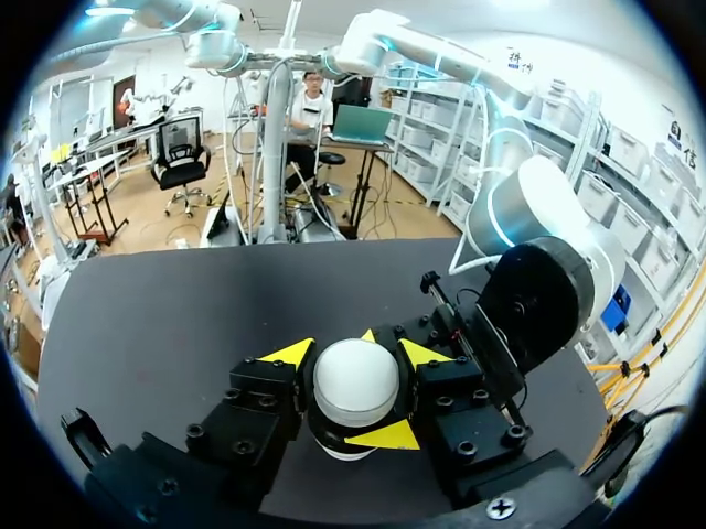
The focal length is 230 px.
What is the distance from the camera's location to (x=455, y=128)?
2.032 metres

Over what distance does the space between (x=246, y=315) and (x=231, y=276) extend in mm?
94

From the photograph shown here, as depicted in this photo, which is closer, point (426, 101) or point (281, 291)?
point (281, 291)

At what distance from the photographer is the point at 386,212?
220.3 centimetres

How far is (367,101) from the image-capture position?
10.454 feet

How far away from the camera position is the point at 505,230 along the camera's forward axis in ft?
0.822

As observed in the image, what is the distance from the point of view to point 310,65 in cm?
68.4

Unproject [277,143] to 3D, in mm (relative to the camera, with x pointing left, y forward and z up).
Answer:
(427, 1069, 620)

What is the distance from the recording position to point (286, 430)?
0.062m

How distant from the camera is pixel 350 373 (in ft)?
0.280

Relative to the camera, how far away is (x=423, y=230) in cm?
205.6

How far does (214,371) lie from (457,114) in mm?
2731

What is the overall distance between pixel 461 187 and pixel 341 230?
4.524ft

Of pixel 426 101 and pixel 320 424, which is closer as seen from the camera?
pixel 320 424

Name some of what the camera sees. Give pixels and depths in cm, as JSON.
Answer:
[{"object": "cap", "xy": [355, 381], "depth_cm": 8.3}]

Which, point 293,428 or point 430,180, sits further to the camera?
point 430,180

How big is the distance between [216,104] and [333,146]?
4294 millimetres

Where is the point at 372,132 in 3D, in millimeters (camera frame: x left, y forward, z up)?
(-94, 1374, 849)
